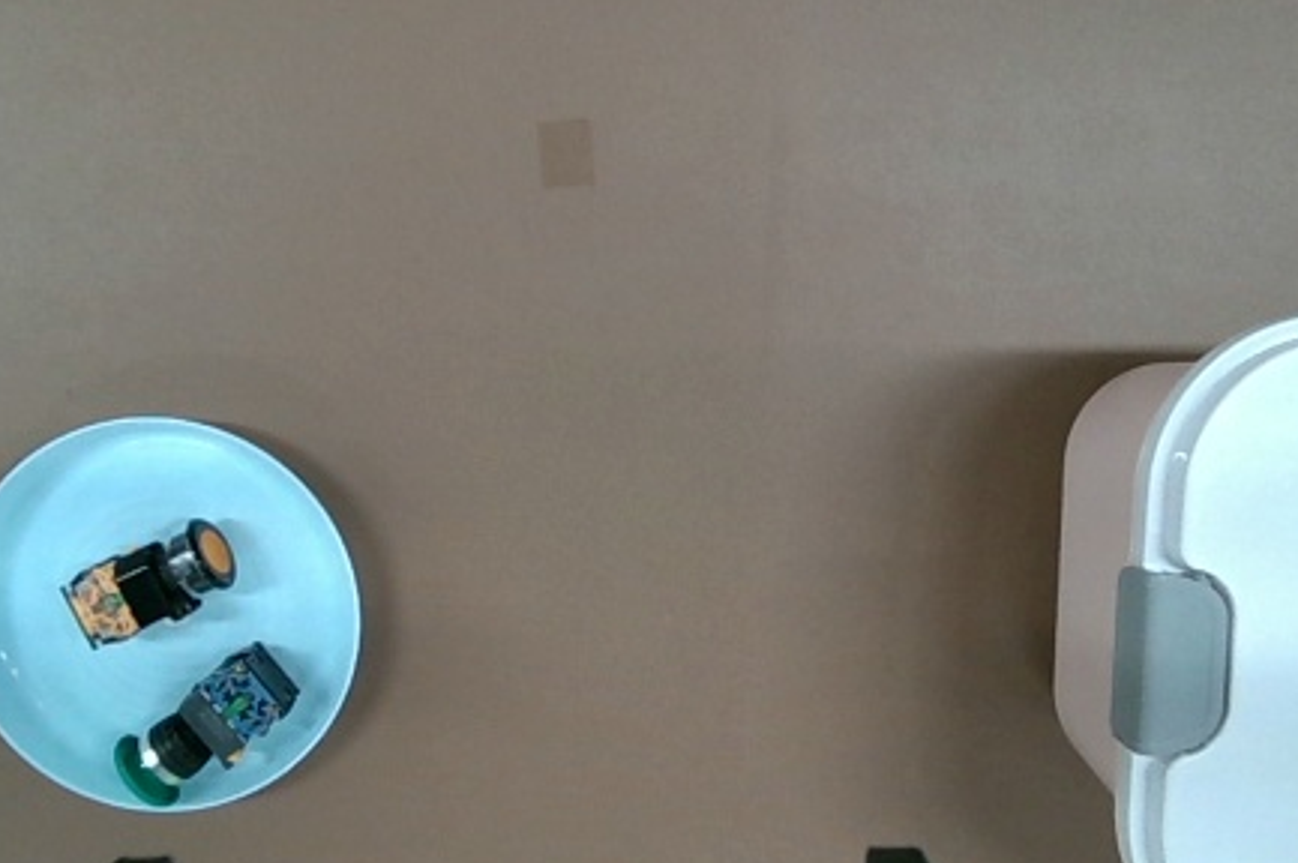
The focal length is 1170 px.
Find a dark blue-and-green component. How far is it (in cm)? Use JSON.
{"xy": [244, 696], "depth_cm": 52.3}
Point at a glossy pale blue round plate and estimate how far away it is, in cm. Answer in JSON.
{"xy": [109, 486], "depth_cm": 54.0}
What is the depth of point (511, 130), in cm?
52.7
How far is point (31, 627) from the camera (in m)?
0.547
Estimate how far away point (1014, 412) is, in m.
0.544
